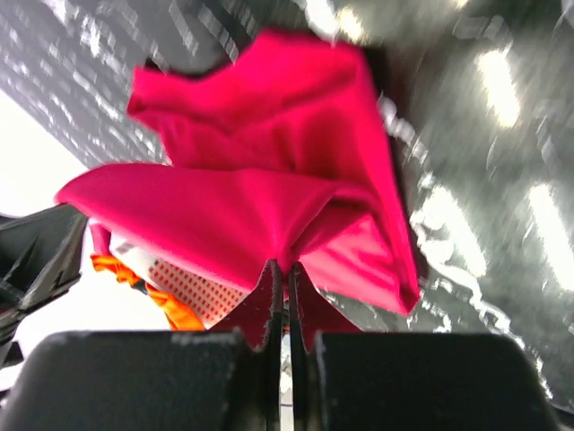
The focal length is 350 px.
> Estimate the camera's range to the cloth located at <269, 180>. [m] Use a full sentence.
The range from the camera to the cloth located at <269, 180> is 0.196 meters.
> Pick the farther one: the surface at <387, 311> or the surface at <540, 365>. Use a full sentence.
Comparing the surface at <387, 311> with the surface at <540, 365>, the object at greater depth is the surface at <387, 311>.
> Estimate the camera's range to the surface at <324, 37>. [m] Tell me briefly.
The scene depth at the surface at <324, 37> is 0.153 meters.
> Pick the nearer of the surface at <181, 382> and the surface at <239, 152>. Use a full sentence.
Of the surface at <181, 382> and the surface at <239, 152>, the lower depth value goes to the surface at <181, 382>.
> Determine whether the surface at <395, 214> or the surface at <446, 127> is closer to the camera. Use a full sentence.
Between the surface at <395, 214> and the surface at <446, 127>, the one that comes first in depth is the surface at <446, 127>.
